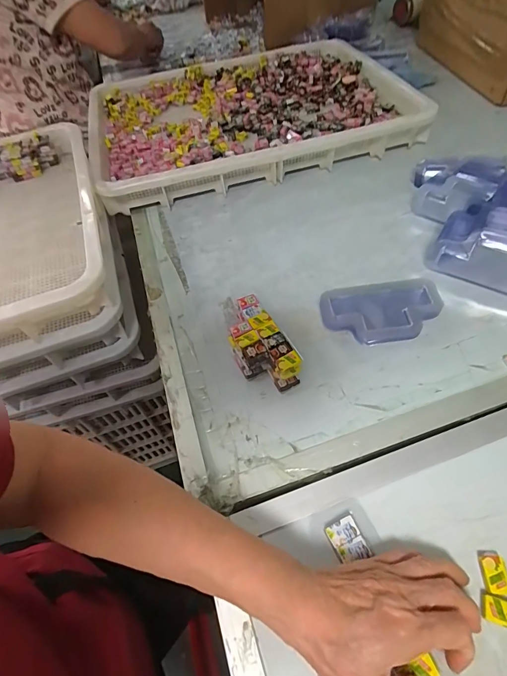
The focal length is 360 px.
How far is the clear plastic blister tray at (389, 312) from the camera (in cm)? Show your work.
Opposite edges: (321, 321), (443, 305)
True size ≈ 14.9 cm
Apparent size = sqrt((443 - 321)^2 + (321 - 305)^2) = 123 px
Distance = focal length * true size / apparent size = 360 * 14.9 / 123 = 43.6 cm
